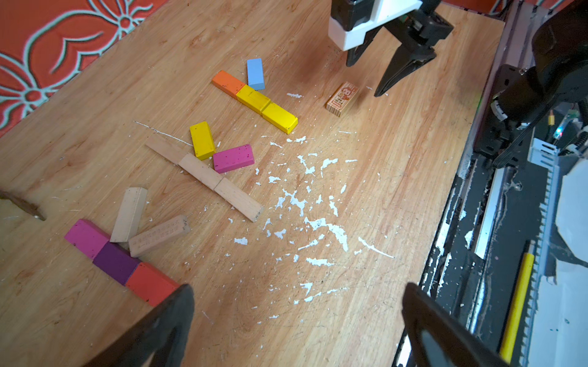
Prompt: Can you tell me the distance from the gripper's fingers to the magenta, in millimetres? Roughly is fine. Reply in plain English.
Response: From the fingertips, the distance to the magenta comes to 354 mm.

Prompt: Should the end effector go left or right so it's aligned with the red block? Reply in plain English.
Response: Aligning the TCP with the red block requires a shift to the left.

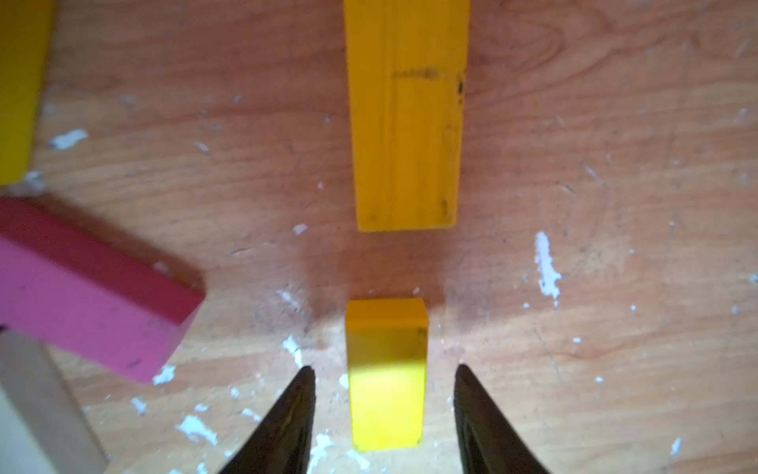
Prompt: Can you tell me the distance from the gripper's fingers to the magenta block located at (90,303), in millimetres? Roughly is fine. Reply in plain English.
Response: From the fingertips, the distance to the magenta block located at (90,303) comes to 93 mm.

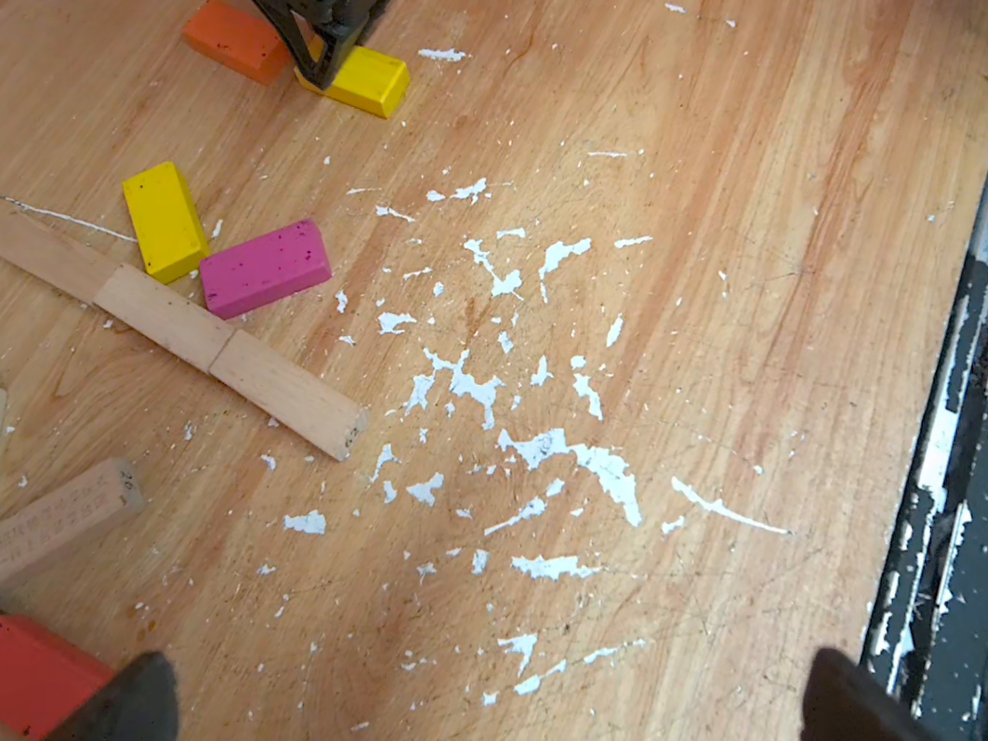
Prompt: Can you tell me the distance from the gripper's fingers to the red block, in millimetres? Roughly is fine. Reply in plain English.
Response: From the fingertips, the distance to the red block comes to 260 mm.

